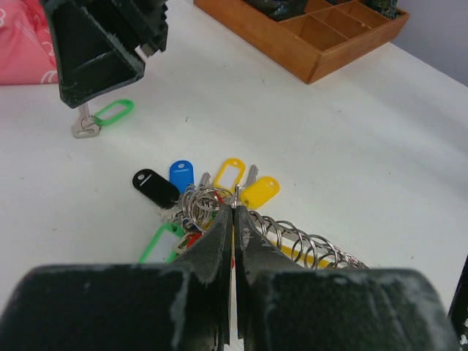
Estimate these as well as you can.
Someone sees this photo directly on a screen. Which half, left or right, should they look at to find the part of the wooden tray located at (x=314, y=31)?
Right.
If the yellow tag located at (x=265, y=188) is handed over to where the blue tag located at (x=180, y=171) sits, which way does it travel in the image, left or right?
Left.
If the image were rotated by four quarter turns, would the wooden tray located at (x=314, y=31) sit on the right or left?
Right.
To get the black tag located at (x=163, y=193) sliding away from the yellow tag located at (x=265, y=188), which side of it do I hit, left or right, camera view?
Right.
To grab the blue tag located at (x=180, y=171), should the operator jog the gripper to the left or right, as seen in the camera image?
Left.
